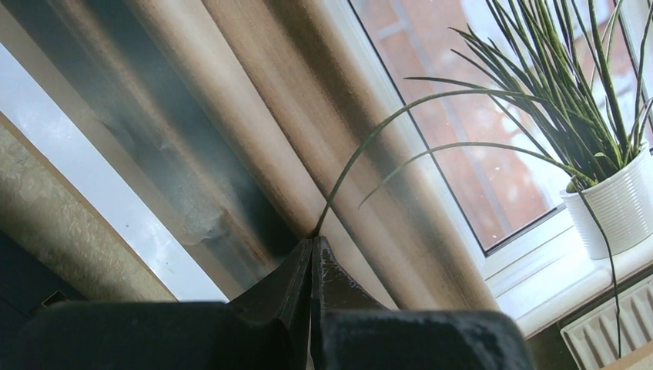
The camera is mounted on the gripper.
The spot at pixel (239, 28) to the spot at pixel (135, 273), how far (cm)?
Approximately 11.1 centimetres.
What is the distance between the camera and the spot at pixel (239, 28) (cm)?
Roughly 12.4 centimetres from the viewpoint.
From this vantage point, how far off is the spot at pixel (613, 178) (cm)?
15.6 centimetres or so.
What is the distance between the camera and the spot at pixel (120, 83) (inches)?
4.9 inches, roughly.
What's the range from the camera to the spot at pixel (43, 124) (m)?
Approximately 0.124 metres.
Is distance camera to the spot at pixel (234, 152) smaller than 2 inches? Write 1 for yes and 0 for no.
0
